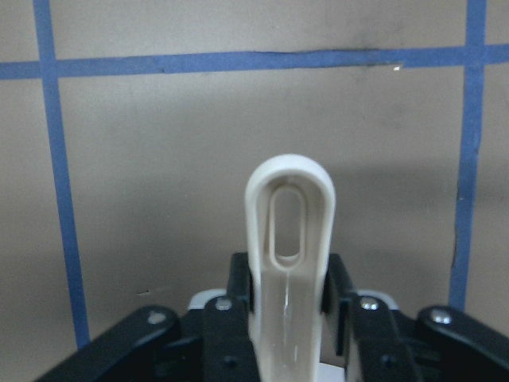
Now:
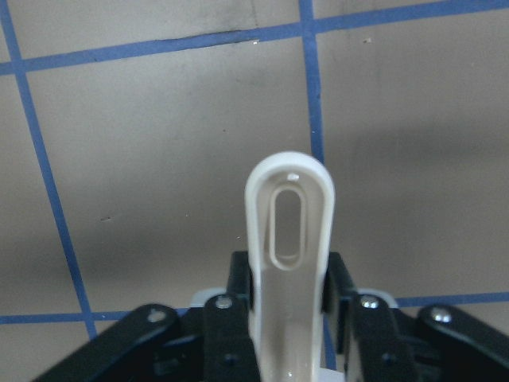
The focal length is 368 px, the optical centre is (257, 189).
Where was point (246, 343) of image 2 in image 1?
on the gripper
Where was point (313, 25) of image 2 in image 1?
[483, 52]
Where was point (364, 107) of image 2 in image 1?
out of view
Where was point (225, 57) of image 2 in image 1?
[350, 84]
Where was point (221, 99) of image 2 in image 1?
[336, 141]
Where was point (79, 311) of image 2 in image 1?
out of view
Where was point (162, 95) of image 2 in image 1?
[252, 127]
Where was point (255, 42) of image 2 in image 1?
[397, 68]
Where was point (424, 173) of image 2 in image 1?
out of view
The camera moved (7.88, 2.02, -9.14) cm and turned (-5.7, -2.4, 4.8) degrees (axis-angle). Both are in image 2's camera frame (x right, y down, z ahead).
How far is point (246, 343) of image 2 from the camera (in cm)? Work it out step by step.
Same point in image 1: it moves with the camera, so can't triangulate
Estimated depth ≈ 8.7 cm
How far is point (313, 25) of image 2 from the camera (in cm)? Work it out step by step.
Same point in image 1: (483, 52)
Lens distortion: small
Without the rotation = (483, 52) rotated by (5.7, 2.4, -4.8) degrees = (501, -17)
Disparity in x = 501 - 313 = 188 px
Pixels from centre = 501 - 257 = 244 px
Depth = (focal length * move right - pixels from centre * move ahead) / disparity = (368 * 7.88 - 244 * (-9.14)) / 188 = (2899.84 - (-2230.16)) / 188 = 5130 / 188 = 27.3 cm
